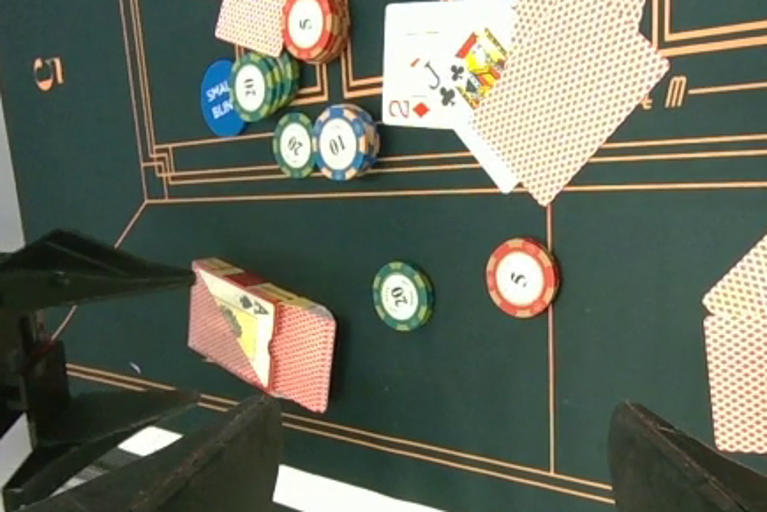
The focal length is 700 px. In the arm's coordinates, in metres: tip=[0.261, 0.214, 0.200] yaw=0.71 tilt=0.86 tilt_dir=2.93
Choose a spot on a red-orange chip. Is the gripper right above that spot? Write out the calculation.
Red-orange chip: pixel (522, 274)
Where the gripper would land: (706, 286)
Error right in the picture ≈ -0.090 m
Error up in the picture ≈ -0.002 m
Picture right, in the arm's axes = (cos(yaw), sin(yaw)) = (cos(0.71), sin(0.71)) = (0.758, 0.652)
Picture up, in the arm's axes = (-sin(yaw), cos(yaw)) = (-0.652, 0.758)
Move = error right × picture right + error up × picture up = -0.090 × (0.758, 0.652) + (-0.002) × (-0.652, 0.758) = (-0.067, -0.060) m
New position = tip + move = (0.261, 0.214) + (-0.067, -0.060) = (0.194, 0.154) m
Length of the move = √((-0.067)² + (-0.060)²) = 0.090 m
Lined up (within 0.02 m)? 0.090 ≥ 0.02, so no
